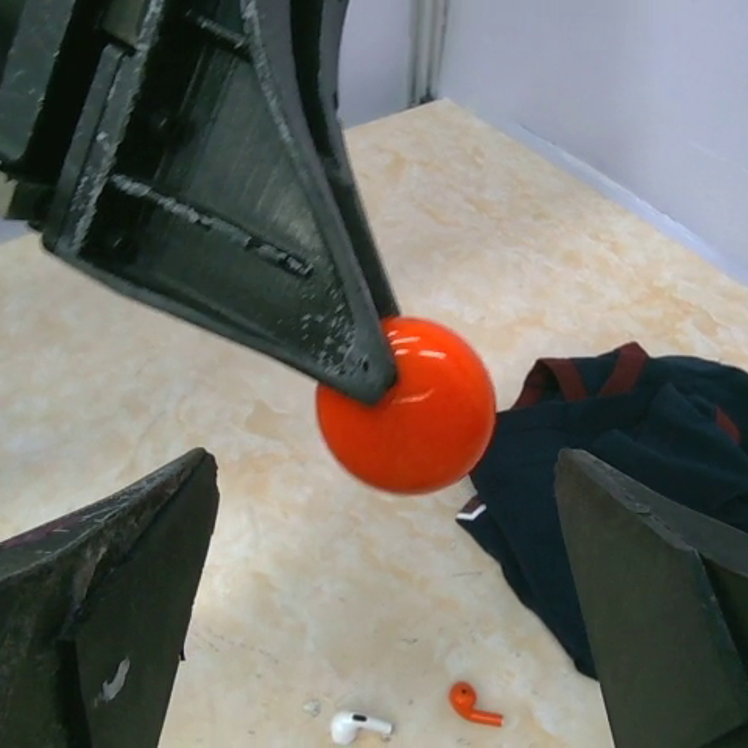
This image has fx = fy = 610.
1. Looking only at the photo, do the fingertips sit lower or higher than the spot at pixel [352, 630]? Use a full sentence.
The fingertips are higher in the photo.
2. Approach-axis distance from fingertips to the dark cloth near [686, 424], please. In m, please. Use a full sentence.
The remaining forward travel before the fingers are even with the dark cloth near [686, 424] is 0.145 meters.
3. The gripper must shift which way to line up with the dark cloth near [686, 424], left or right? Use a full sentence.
The lateral correction needed for the dark cloth near [686, 424] is to the right.
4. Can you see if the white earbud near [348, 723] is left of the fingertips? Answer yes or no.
yes
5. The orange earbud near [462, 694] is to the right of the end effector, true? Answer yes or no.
yes
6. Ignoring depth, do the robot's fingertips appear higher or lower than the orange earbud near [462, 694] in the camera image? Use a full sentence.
In the camera image, the robot's fingertips appear higher than the orange earbud near [462, 694].
